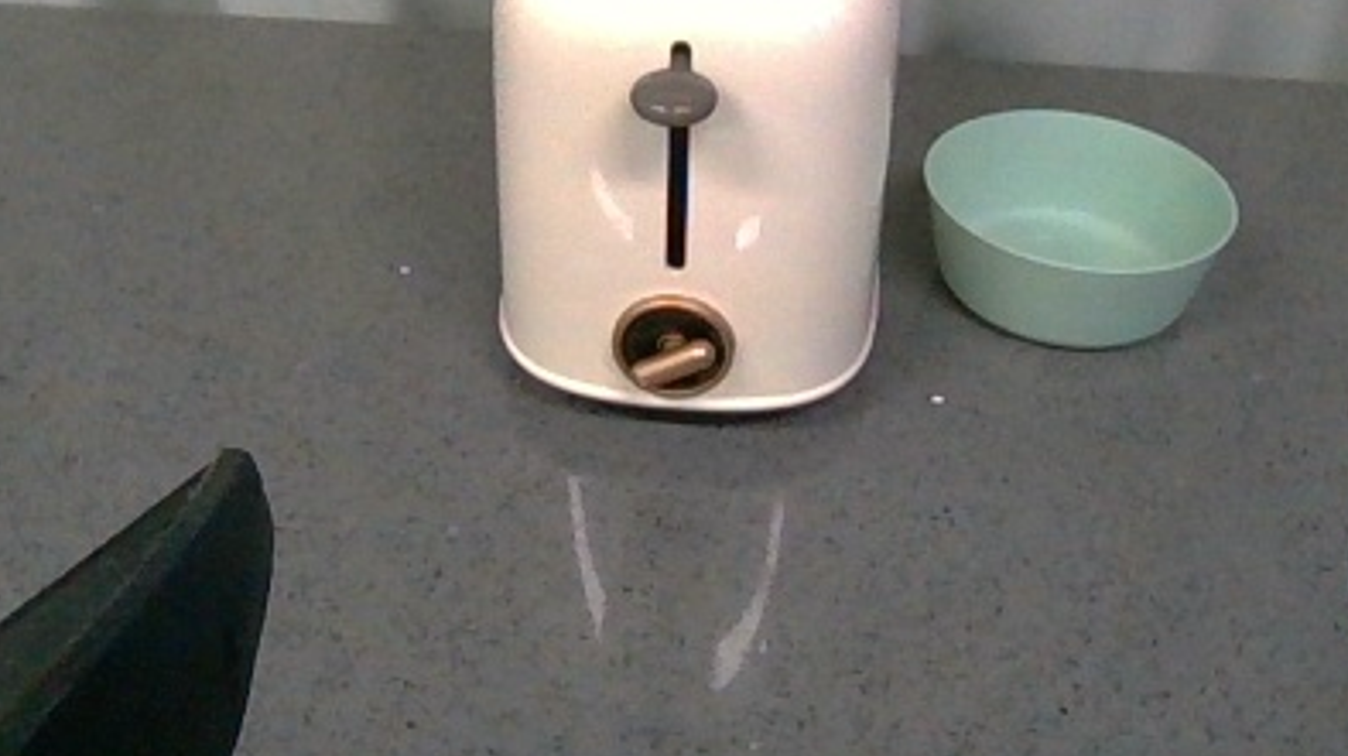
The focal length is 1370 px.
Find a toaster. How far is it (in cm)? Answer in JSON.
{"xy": [692, 83], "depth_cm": 37.8}
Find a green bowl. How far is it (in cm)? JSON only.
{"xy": [1079, 227], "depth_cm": 58.7}
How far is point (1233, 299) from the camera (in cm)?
55.2
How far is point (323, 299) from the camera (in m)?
0.537
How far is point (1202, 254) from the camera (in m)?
0.492
